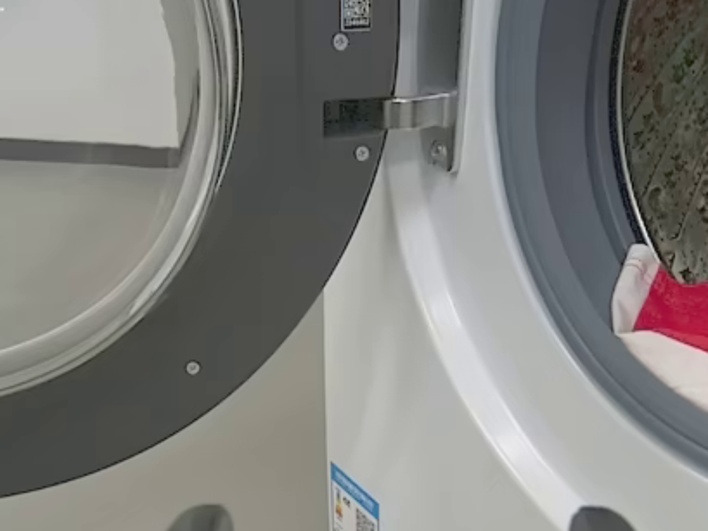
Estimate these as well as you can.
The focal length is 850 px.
- Based on this photo, what's the distance between point (134, 509) and point (423, 239) (centimetres)?
- Approximately 48.6 cm
- how far away is point (423, 239) from the camera in this shot
Report lengths in centimetres.
- Approximately 53.2 cm
- Compute the depth of point (646, 441) in camera coordinates. Report lengths in centimetres.
- Approximately 42.8 cm
- For this image, is point (497, 447) less than 30 cm away from the camera?
- No
- Report the depth value at point (561, 168). Report lengths in centimetres.
- Approximately 46.7 cm
- the depth at point (9, 384) (centimetres)?
- Approximately 44.8 cm
- Depth to point (134, 509), please. Report lengths in centimetres.
- Approximately 84.2 cm
- From point (497, 447), how far is point (449, 457) (centimetres)?
- Approximately 4.9 cm
